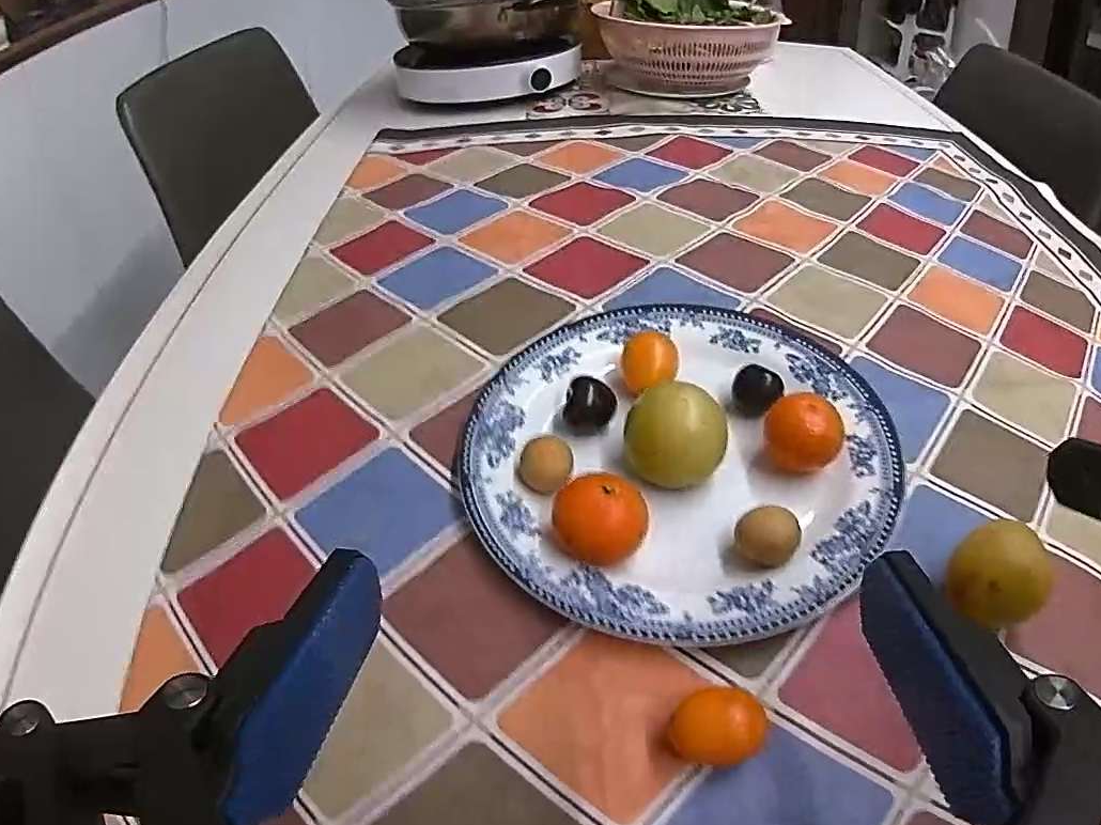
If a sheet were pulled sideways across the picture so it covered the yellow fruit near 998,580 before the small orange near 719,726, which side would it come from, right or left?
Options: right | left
right
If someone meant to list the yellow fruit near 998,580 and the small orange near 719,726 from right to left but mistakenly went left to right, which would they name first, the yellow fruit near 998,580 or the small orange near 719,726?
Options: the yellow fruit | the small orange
the small orange
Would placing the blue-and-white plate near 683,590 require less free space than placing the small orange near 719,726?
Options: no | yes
no
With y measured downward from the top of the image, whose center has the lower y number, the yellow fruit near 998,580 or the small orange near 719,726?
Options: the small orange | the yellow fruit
the yellow fruit
